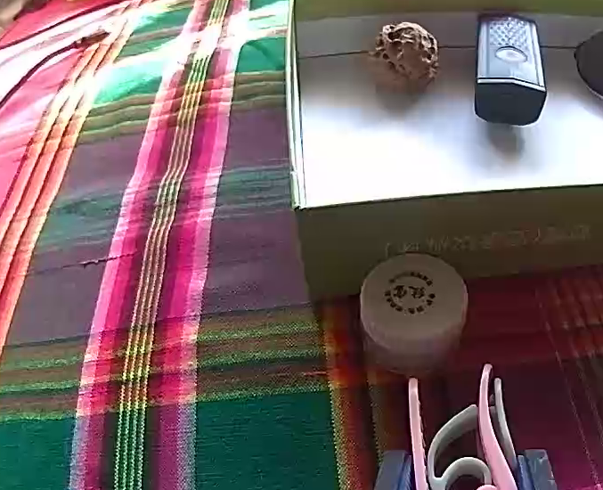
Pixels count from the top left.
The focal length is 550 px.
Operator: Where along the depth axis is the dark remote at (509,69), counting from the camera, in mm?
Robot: The dark remote at (509,69) sits about 194 mm away.
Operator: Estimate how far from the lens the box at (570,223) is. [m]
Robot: 0.137 m.
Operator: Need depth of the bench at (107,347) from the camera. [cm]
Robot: Depth: 16.1 cm.
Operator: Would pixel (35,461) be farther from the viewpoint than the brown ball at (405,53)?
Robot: no
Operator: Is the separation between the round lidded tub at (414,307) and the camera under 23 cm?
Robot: yes
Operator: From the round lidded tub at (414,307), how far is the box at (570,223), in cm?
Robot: Close to 5.1 cm.
